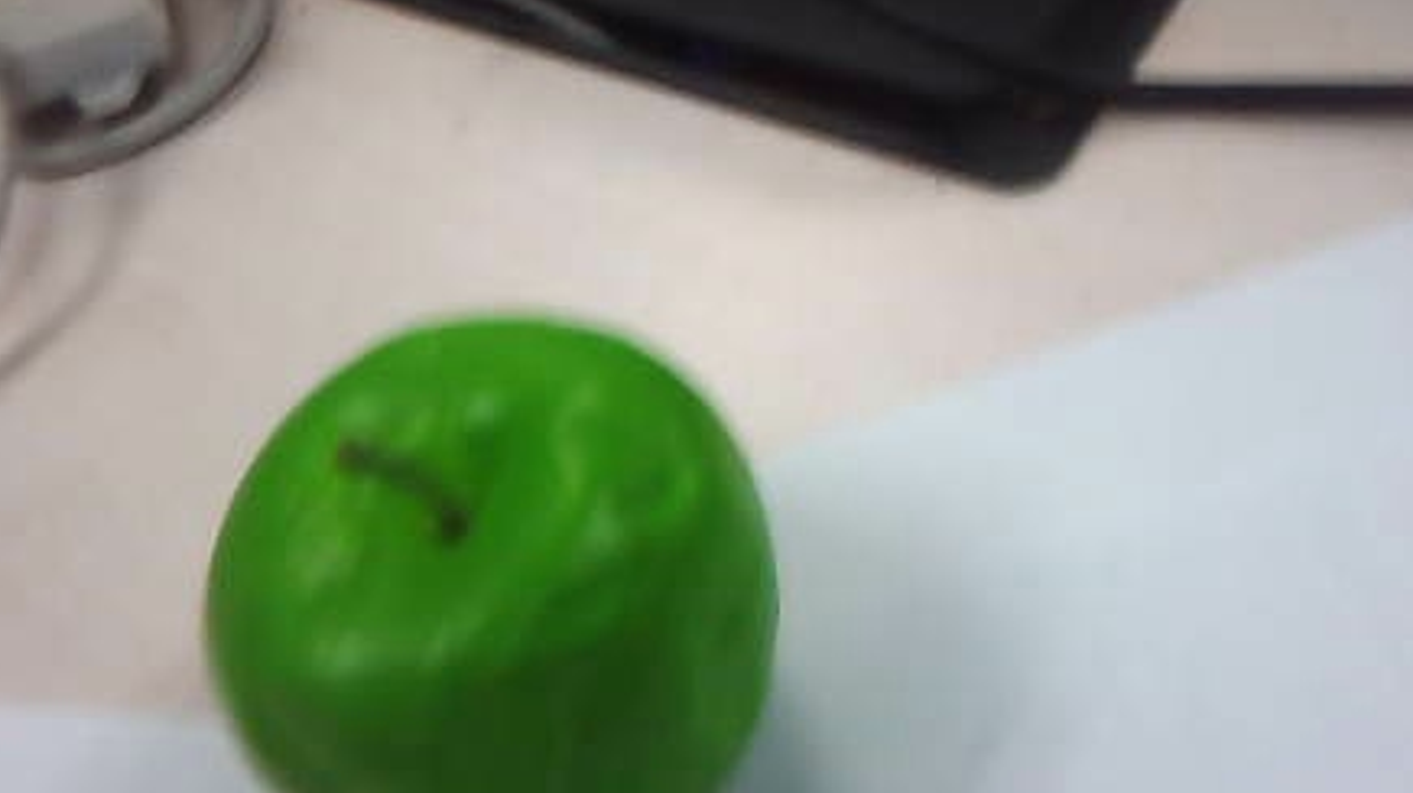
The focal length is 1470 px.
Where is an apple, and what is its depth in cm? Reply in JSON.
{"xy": [488, 615], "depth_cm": 18.2}
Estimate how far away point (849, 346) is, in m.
0.285
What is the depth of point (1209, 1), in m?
0.330
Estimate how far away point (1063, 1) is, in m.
0.330
